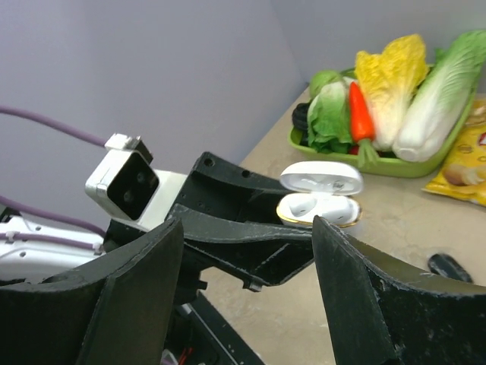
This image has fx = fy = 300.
[INFO] the lid estimated length: 5.0 cm
[INFO] distance between the white charging case near column 324, row 185 and the lid near column 307, row 176: 1.3 cm
